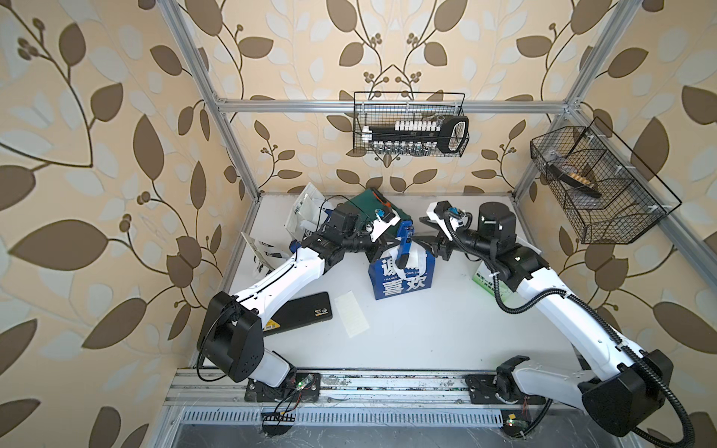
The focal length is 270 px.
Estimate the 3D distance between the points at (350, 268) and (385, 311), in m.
0.184
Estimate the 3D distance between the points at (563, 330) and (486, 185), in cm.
85.9
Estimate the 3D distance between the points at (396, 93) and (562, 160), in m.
0.574
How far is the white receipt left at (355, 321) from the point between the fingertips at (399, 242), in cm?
31.1
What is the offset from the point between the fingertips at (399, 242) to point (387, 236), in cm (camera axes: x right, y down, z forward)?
-3.8, -2.1, -3.7
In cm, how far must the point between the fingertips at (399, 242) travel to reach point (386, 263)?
9.4
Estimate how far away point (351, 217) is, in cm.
63.3
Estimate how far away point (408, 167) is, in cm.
115.3
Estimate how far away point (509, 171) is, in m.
1.173
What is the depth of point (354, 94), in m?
0.880
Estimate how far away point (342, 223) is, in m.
0.619
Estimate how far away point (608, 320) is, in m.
0.784
